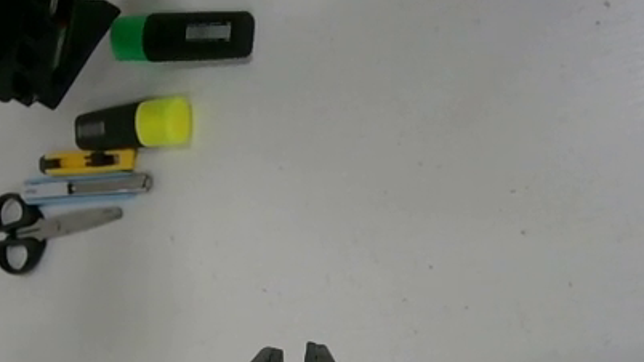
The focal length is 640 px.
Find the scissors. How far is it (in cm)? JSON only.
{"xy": [23, 225], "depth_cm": 48.1}
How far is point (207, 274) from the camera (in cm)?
37.7
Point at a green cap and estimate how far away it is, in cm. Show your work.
Location: (127, 31)
Opposite edges: (129, 16), (129, 60)
Size in the image = 60 - 16 = 44 px
Physical size: about 2.4 cm
Depth = focal length * physical size / size in the image = 640 * 2.4 / 44 = 34.9 cm
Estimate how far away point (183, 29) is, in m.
0.347
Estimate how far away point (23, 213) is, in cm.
47.8
